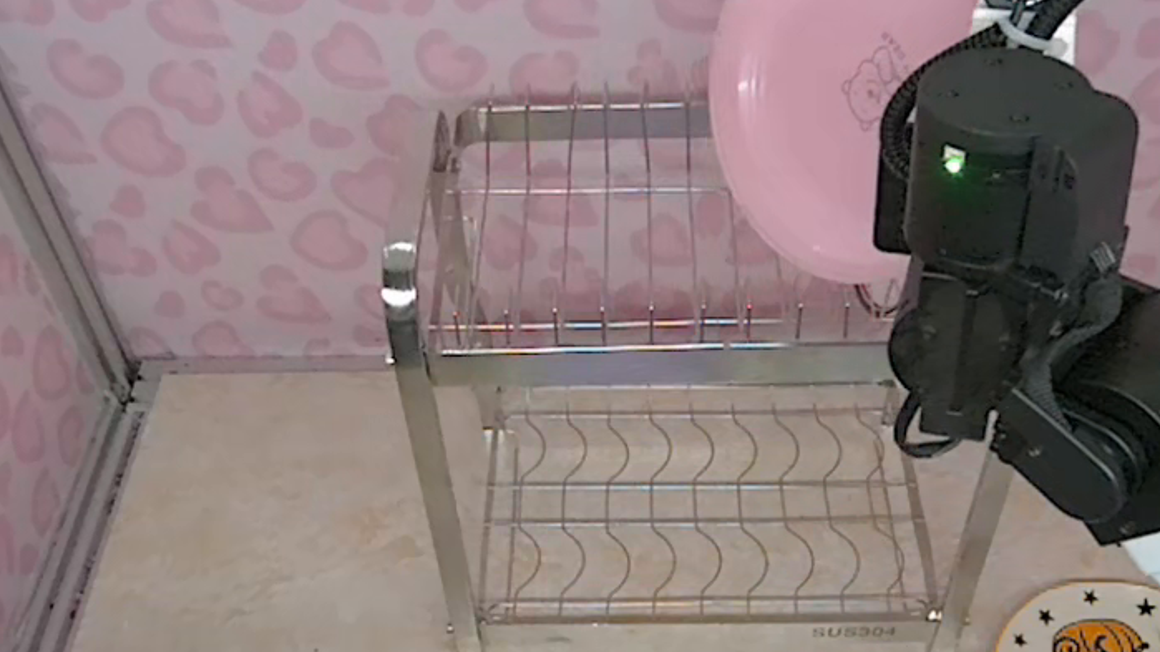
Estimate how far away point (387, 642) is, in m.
1.021
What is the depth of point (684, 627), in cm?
103.6
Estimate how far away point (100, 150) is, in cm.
107.8
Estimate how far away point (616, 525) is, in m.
1.055
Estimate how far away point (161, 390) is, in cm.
121.7
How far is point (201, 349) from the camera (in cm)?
126.0
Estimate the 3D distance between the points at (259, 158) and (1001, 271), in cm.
83.1
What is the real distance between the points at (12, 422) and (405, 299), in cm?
56.5
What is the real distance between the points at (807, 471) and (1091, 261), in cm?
67.6
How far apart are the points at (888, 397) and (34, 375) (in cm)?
78.1
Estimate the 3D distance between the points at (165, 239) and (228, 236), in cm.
6.1
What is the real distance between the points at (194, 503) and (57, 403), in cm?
18.0
